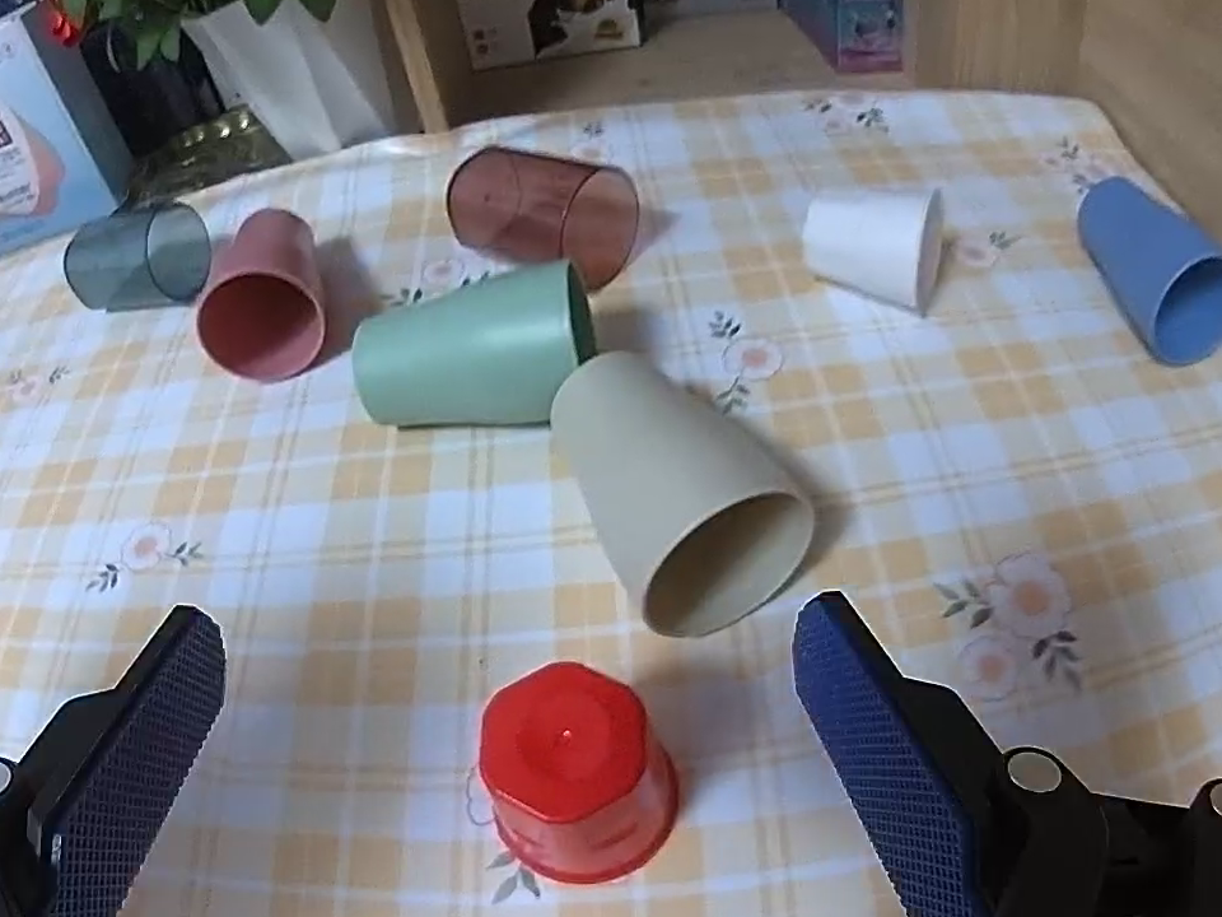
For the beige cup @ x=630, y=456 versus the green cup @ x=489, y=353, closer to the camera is the beige cup.
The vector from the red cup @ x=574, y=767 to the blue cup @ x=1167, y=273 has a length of 36 centimetres.
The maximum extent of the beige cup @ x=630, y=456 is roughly 12 centimetres.
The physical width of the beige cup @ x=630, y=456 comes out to 6 centimetres.
